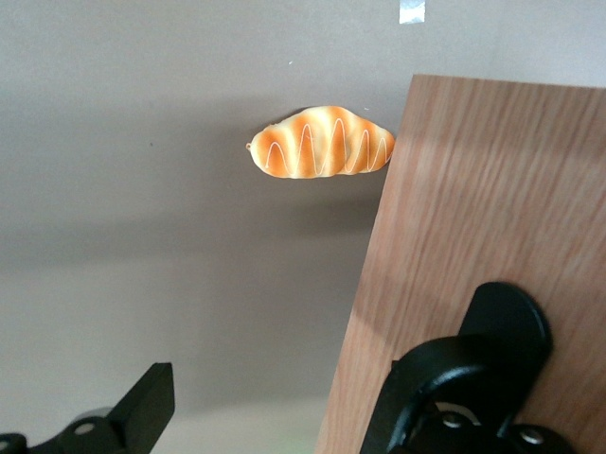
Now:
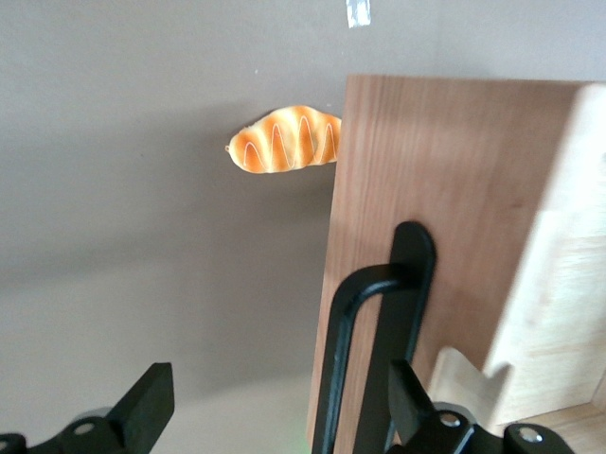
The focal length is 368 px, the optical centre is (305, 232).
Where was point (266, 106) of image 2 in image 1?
[297, 103]
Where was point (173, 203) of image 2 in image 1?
[181, 202]
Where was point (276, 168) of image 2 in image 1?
[301, 174]
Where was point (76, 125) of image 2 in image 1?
[80, 103]
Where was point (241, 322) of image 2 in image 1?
[243, 337]
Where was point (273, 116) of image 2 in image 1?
[304, 115]
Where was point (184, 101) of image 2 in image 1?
[205, 88]
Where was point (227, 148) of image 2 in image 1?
[249, 145]
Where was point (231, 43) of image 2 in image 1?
[266, 28]
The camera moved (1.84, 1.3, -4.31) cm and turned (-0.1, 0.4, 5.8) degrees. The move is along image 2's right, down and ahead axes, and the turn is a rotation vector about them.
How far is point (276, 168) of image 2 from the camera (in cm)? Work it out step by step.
In image 1: (301, 174)
Lens distortion: small
Corrected for the turn = (301, 174) rotated by (0.1, -0.4, -5.8) degrees = (293, 174)
Shift in x = 293 - 276 = 17 px
Pixels from centre = 293 - 305 = -12 px
Depth = (focal length × move right - pixels from centre × move ahead) / shift = (368 × 1.84 - (-12) × (-4.31)) / 17 = (677.12 - 51.72) / 17 = 625.4 / 17 = 36.8 cm
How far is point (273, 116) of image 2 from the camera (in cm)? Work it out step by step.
In image 1: (304, 115)
Lens distortion: small
Corrected for the turn = (304, 115) rotated by (0.1, -0.4, -5.8) degrees = (290, 115)
Shift in x = 290 - 273 = 17 px
Pixels from centre = 290 - 305 = -15 px
Depth = (focal length × move right - pixels from centre × move ahead) / shift = (368 × 1.84 - (-15) × (-4.31)) / 17 = (677.12 - 64.65) / 17 = 612.47 / 17 = 36.0 cm
